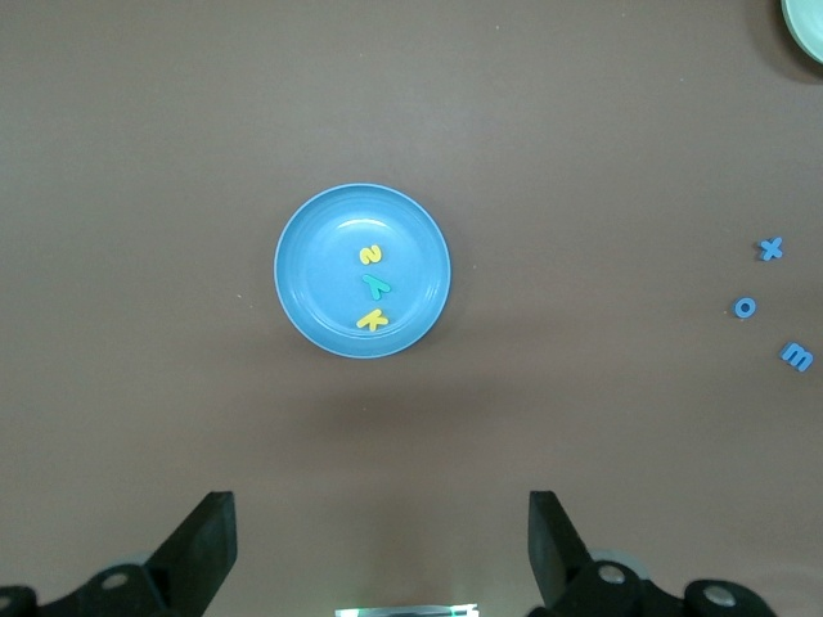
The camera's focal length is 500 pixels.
the blue plate @ x=361, y=256 height off gripper centerline, wrist view (centimetres; count down as positive) = -9
approach-axis distance from the gripper tips to the blue plate @ x=361, y=256 (centimetres) = 42
the blue plate @ x=361, y=256 offset from gripper (L/R) (centimetres; positive means right) = -5
